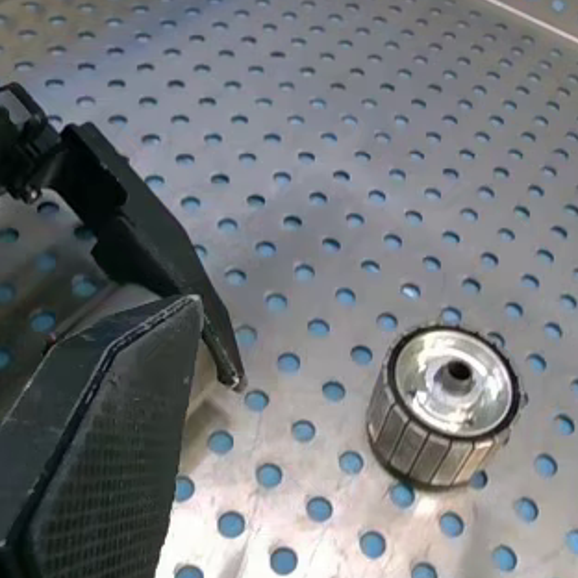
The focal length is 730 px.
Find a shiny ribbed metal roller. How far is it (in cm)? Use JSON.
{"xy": [445, 404], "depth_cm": 18.0}
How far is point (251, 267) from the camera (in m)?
0.229
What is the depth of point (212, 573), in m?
0.166
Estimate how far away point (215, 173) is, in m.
0.254
